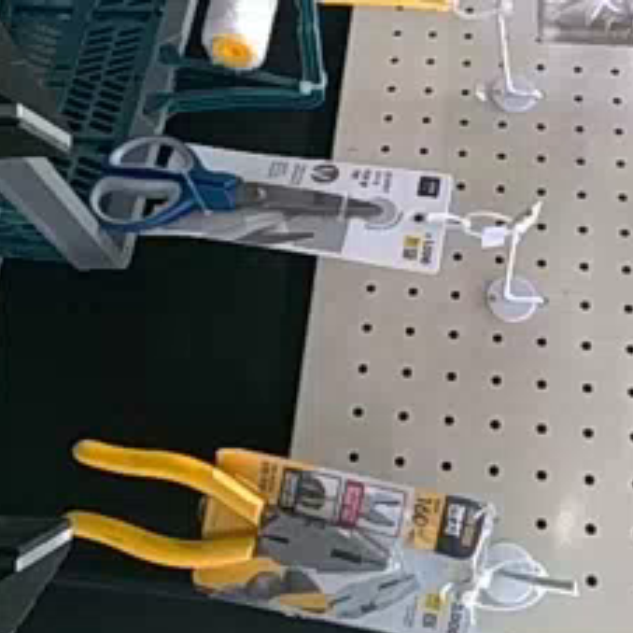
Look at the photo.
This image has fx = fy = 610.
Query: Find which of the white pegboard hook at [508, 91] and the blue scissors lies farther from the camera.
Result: white pegboard hook
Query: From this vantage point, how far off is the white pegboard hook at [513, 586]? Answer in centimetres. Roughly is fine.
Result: 34
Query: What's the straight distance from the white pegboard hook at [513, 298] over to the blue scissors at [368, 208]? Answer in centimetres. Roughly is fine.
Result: 13
